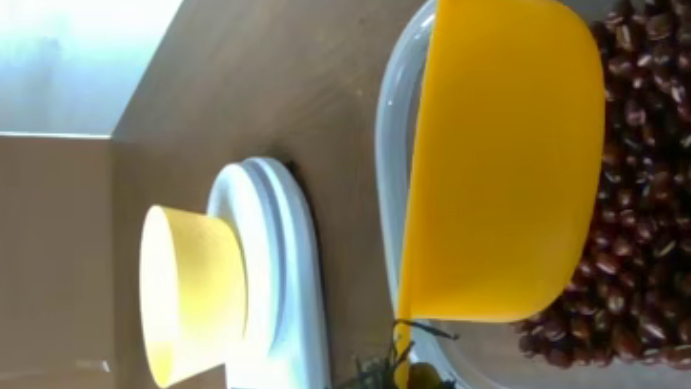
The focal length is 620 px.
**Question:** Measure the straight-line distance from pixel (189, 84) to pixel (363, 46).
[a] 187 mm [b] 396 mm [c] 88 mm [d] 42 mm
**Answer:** b

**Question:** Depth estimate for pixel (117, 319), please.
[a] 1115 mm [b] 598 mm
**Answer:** a

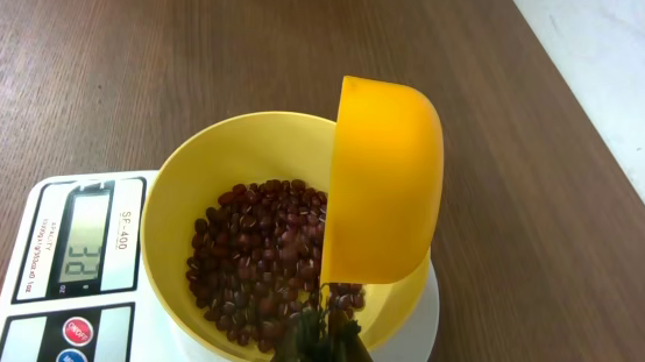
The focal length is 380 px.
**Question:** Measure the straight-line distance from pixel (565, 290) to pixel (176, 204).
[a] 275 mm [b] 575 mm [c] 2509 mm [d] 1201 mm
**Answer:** a

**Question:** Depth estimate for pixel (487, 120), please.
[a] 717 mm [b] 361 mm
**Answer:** b

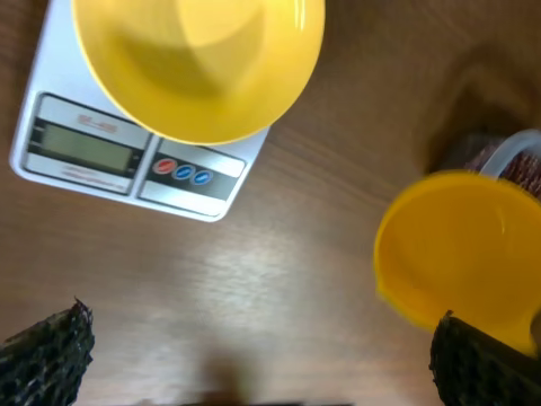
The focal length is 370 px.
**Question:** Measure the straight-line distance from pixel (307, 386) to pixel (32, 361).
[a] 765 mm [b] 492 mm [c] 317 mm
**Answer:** b

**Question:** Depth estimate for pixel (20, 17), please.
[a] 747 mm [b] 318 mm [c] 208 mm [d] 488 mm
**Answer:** c

